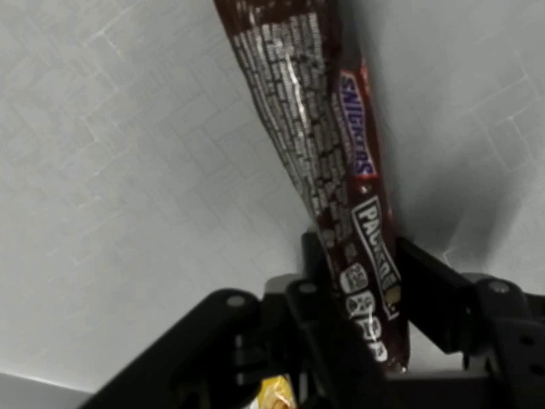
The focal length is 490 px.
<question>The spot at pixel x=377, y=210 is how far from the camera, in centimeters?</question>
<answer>Roughly 13.9 centimeters</answer>
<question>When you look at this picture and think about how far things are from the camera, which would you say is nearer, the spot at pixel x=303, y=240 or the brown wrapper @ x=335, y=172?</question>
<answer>The brown wrapper @ x=335, y=172</answer>
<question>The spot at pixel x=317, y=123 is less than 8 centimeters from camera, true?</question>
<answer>No</answer>
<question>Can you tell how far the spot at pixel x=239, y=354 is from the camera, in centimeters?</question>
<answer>Roughly 11.4 centimeters</answer>
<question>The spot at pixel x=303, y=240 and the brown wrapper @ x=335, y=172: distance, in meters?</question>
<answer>Roughly 0.035 meters</answer>
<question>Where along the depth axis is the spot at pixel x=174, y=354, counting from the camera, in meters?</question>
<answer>Roughly 0.100 meters</answer>
